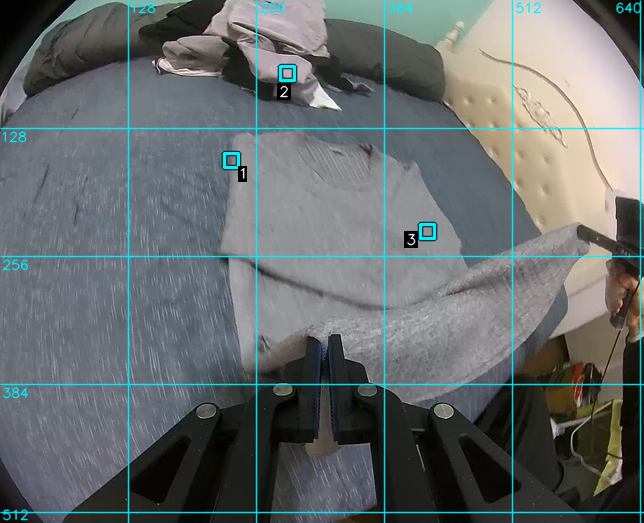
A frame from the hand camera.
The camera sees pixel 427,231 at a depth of 43.8 centimetres.
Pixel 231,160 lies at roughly 33.0 centimetres from the camera.
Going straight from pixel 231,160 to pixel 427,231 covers 36.3 centimetres.
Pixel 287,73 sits 39.7 centimetres from the camera.
